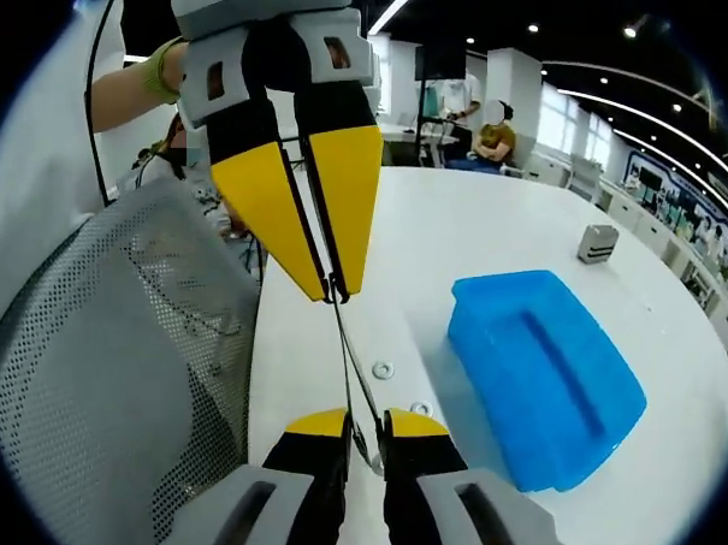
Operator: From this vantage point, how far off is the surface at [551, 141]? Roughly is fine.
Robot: About 349 cm from the camera.
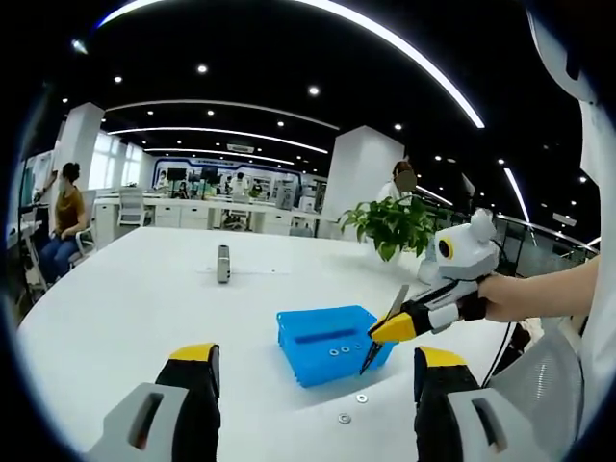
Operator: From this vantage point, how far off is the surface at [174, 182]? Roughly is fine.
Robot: About 373 cm from the camera.
